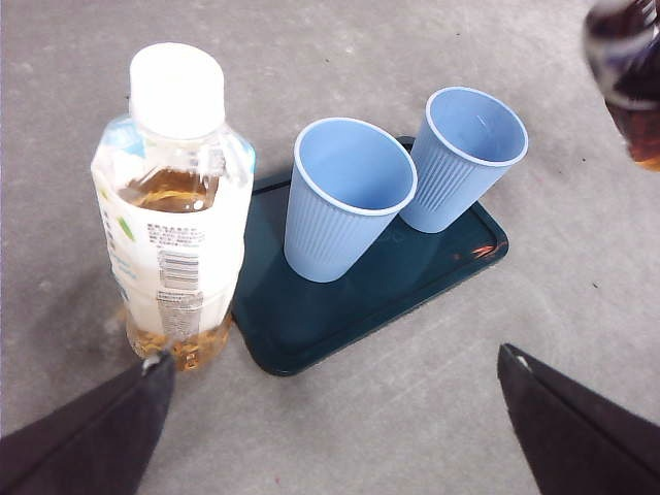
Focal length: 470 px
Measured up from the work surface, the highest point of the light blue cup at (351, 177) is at 4 inches.
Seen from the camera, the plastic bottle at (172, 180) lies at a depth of 7 inches.
